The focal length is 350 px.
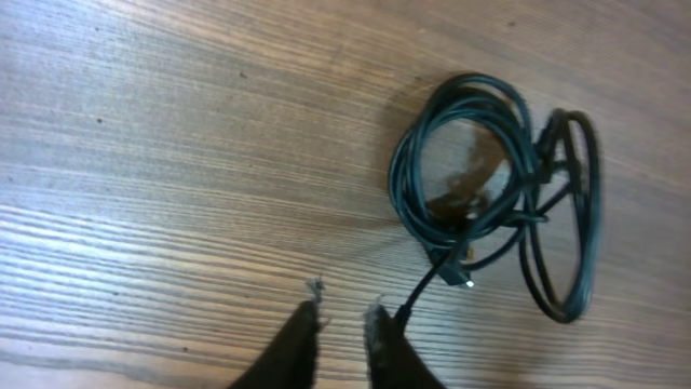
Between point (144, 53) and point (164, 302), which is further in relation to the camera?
point (164, 302)

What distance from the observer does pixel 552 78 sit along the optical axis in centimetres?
25.5

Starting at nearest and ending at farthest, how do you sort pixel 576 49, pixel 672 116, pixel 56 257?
pixel 56 257, pixel 576 49, pixel 672 116

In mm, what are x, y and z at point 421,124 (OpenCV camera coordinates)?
(48, -45, 226)

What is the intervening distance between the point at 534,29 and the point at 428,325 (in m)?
0.25

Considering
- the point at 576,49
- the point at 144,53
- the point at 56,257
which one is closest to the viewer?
the point at 144,53

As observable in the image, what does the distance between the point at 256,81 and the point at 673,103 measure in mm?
333

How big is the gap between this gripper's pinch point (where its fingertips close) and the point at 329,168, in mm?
156

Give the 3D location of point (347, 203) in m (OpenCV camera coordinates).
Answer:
(0.000, 0.006, 0.254)

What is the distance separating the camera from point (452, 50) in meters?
0.23

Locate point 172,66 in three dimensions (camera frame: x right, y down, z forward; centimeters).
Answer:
(-10.0, -7.4, 20.0)

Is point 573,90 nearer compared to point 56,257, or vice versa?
point 56,257

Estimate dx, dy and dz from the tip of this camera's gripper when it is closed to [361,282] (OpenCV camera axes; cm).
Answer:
(1.3, 3.6, 18.5)

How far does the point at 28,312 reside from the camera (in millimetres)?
231

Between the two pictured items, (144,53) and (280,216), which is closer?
(144,53)

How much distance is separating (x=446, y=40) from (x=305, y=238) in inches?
6.54

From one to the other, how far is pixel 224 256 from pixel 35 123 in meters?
0.13

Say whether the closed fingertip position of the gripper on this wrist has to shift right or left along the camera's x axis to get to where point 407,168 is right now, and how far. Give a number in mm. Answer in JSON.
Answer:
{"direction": "right", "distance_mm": 42}

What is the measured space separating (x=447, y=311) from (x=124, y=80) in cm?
29.8

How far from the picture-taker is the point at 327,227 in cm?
25.7

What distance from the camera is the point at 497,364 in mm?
352

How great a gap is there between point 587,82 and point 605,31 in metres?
0.04

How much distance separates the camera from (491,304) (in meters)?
0.32

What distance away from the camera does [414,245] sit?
0.28m

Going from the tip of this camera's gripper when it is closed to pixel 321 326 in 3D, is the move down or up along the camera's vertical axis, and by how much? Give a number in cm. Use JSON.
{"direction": "down", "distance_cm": 7.4}

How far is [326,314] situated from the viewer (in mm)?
284

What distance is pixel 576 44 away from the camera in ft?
0.82
